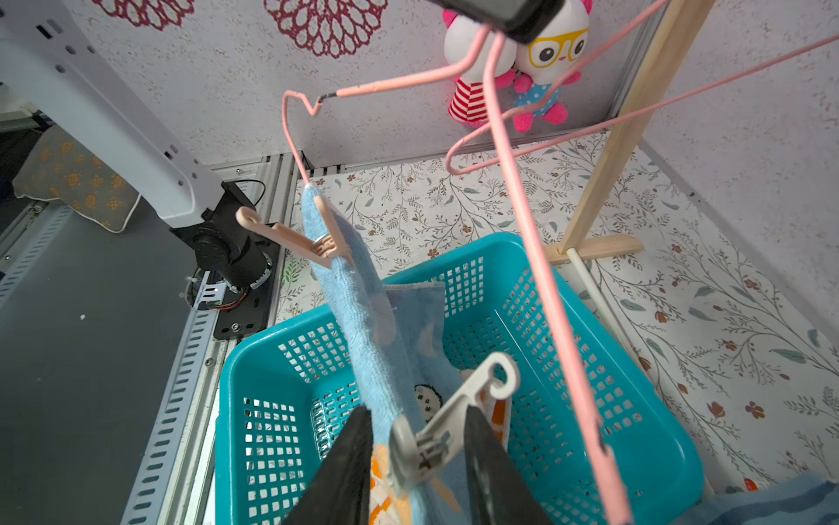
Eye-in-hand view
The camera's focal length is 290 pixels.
which direction should the robot hand go, and how much, to face the small pale clothespin at (324, 248) straight on Answer: Left 5.7 cm, up 1.3 cm
Distance from the jaw tips to the small pale clothespin at (324, 248) along the approach axis? Answer: 9.9 cm
